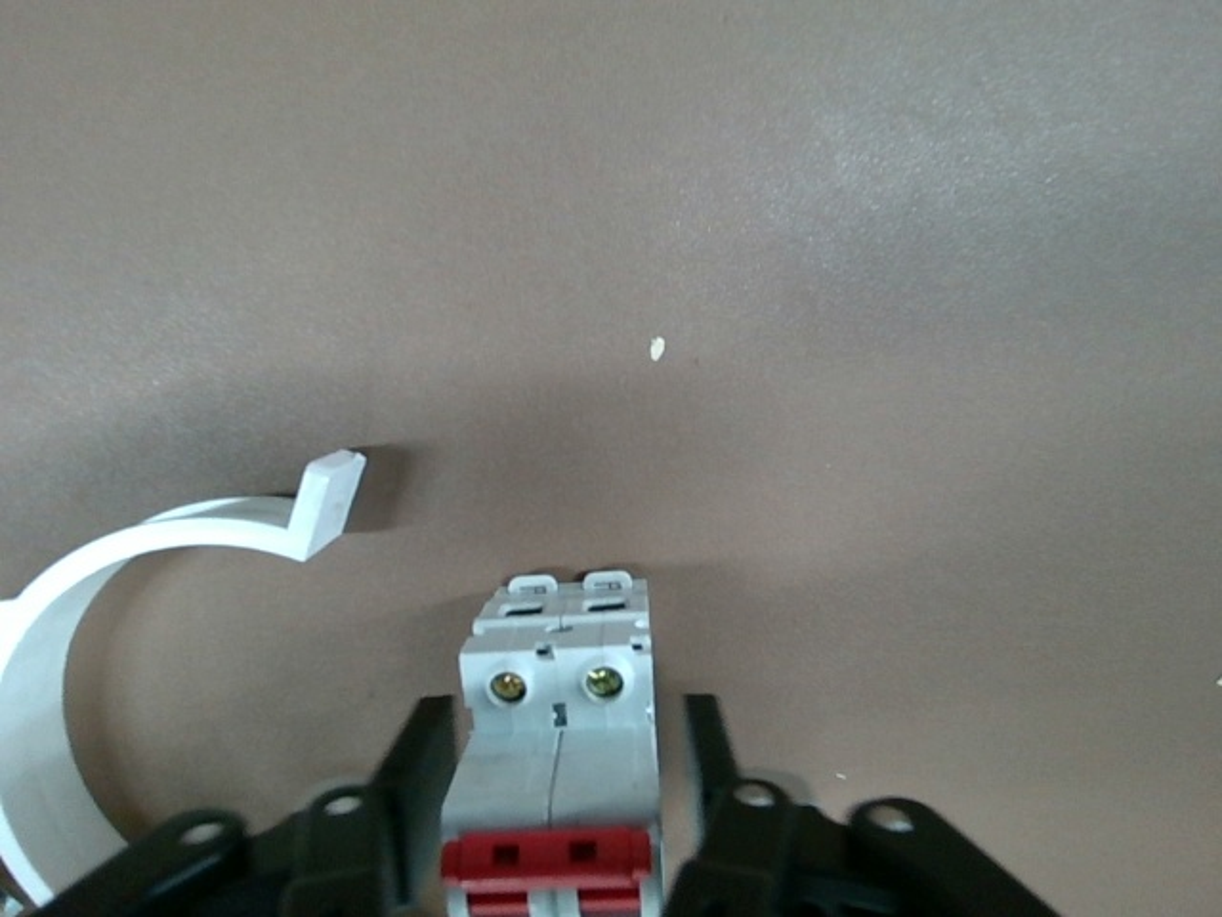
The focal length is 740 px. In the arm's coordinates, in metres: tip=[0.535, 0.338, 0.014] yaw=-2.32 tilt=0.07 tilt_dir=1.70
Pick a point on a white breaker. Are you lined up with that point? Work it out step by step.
White breaker: at (558, 747)
Where the gripper would land: (566, 730)
Offset right in the picture ~ 0.002 m
Offset up in the picture ~ 0.014 m (as if seen from straight overhead; perspective puts the point's pixel below the landing spot)
Picture right, in the arm's axes = (cos(yaw), sin(yaw)) = (cos(-2.32), sin(-2.32)) = (-0.681, -0.732)
Picture up, in the arm's axes = (-sin(yaw), cos(yaw)) = (0.732, -0.681)
Move = offset right * picture right + offset up * picture up = 0.002 * (-0.681, -0.732) + 0.014 * (0.732, -0.681) = (0.009, -0.011) m
Goal = tip + move = (0.535, 0.338) + (0.009, -0.011) = (0.544, 0.327) m
Distance to move = sqrt(0.009**2 + (-0.011)**2) = 0.014 m
Lined up (within 0.02 m)? 0.014 < 0.02, so yes
